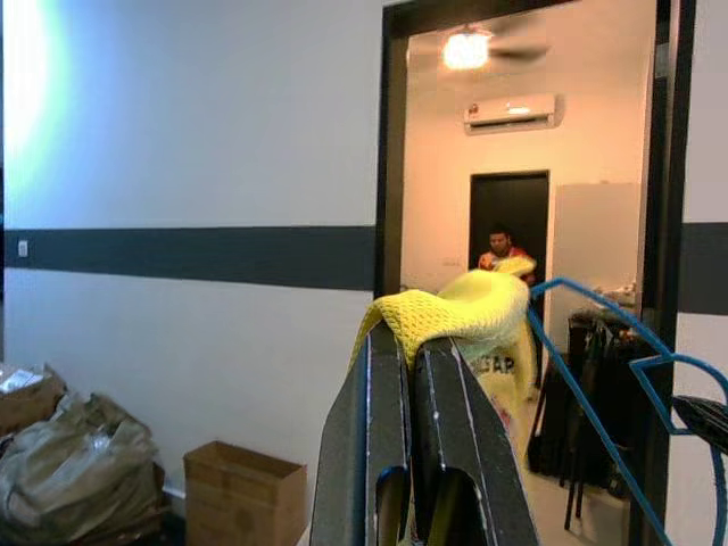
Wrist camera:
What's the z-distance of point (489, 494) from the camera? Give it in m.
0.062 meters
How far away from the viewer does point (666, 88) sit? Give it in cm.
109.8 centimeters
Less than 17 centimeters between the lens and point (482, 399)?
Yes
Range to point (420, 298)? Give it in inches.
3.9 inches
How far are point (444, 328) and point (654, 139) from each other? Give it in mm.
1269 millimeters
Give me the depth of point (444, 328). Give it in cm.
9.1 centimeters
